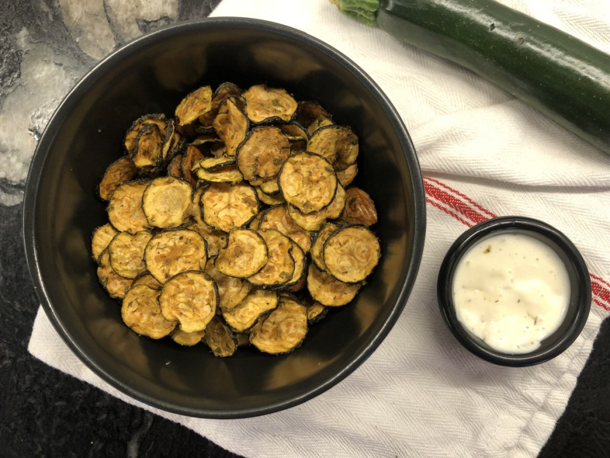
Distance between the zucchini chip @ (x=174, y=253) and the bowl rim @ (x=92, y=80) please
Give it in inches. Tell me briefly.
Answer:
Just about 3.4 inches.
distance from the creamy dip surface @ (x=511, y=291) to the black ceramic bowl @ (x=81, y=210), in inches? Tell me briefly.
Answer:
roughly 8.4 inches
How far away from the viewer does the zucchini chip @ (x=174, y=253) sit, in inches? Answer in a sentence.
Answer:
The zucchini chip @ (x=174, y=253) sits about 13.4 inches away.
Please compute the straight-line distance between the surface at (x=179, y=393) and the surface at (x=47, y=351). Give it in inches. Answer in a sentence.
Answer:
The distance is about 4.3 inches.
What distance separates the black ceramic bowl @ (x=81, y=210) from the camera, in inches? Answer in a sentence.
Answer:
It's 13.6 inches away.
